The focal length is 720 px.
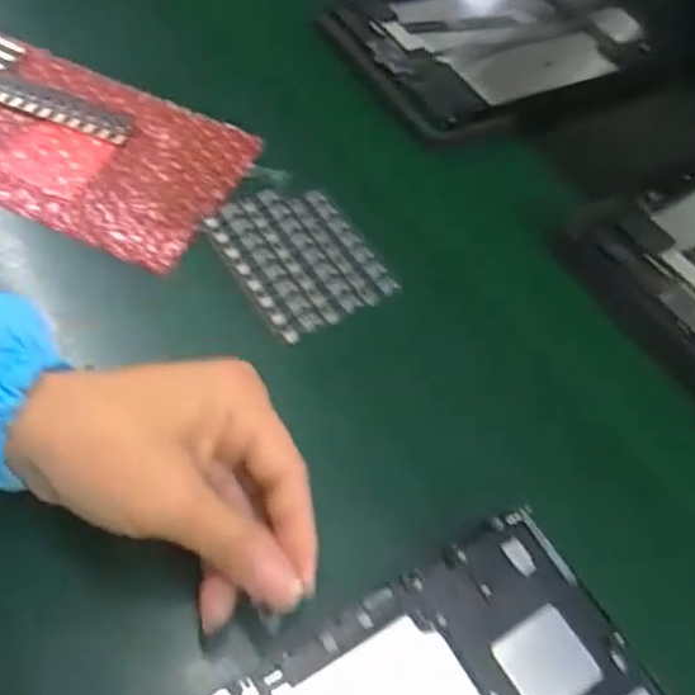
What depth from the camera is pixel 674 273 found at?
1.310 ft

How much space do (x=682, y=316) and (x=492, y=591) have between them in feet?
0.61

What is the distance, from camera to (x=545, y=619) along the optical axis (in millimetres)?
282

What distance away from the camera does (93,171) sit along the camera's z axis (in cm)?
39.1

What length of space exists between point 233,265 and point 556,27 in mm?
339

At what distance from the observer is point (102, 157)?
39.7 centimetres

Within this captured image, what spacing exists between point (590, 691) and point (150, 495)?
6.74 inches

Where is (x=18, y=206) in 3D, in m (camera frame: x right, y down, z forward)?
(-0.179, -0.077, 0.375)

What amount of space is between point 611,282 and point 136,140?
0.28 meters

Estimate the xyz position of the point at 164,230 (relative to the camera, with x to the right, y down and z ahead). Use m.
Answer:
(-0.099, -0.063, 0.378)

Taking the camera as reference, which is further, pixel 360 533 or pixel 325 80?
pixel 325 80

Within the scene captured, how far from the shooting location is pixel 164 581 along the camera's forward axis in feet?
0.93

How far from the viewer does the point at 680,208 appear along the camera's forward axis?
1.436 ft

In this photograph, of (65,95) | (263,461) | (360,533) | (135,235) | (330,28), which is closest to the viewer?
(263,461)

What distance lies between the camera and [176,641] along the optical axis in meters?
0.28

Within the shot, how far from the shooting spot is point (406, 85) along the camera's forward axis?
473mm

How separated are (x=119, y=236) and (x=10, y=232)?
2.71 inches

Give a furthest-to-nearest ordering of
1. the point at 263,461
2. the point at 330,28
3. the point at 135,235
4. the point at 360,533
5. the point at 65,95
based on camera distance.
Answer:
the point at 330,28 → the point at 65,95 → the point at 135,235 → the point at 360,533 → the point at 263,461

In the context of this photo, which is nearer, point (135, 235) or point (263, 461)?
point (263, 461)

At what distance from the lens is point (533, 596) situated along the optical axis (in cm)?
28.5

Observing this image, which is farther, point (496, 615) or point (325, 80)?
point (325, 80)

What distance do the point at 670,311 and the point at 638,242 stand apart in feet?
0.15

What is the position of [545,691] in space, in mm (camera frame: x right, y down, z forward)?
(69, 121, 270)
